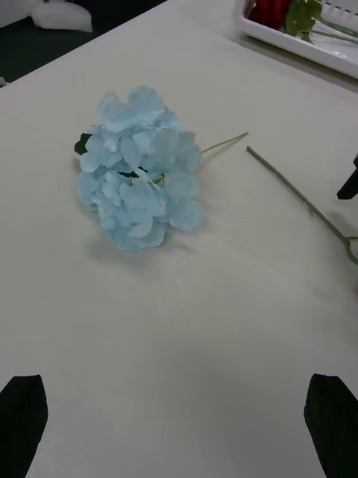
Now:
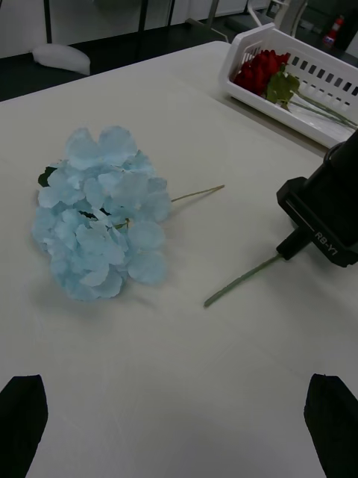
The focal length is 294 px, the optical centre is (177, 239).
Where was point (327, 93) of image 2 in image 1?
[354, 14]
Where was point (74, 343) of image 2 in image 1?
[130, 287]
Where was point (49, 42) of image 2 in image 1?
[46, 2]
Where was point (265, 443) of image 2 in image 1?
[304, 356]
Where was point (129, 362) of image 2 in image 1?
[179, 299]
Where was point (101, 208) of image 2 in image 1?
[139, 166]
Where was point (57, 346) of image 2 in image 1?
[116, 291]
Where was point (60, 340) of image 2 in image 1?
[119, 286]
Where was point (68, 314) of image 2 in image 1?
[121, 263]
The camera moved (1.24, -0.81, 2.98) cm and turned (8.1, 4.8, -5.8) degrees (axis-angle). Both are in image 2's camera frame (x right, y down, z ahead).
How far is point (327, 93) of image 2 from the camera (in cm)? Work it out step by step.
In image 1: (354, 14)
Lens distortion: small
Without the rotation = (354, 14) rotated by (-8.1, -4.8, 5.8) degrees = (326, 97)
Disparity in y = 97 - 93 = 4 px, too small to triangulate
Depth by eye ≈ 77.3 cm
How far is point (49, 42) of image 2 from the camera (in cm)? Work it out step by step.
In image 1: (46, 2)
Lens distortion: small
Without the rotation = (46, 2) rotated by (-8.1, -4.8, 5.8) degrees = (52, 45)
Disparity in x = 52 - 49 = 3 px, too small to triangulate
Depth by eye ≈ 205.3 cm
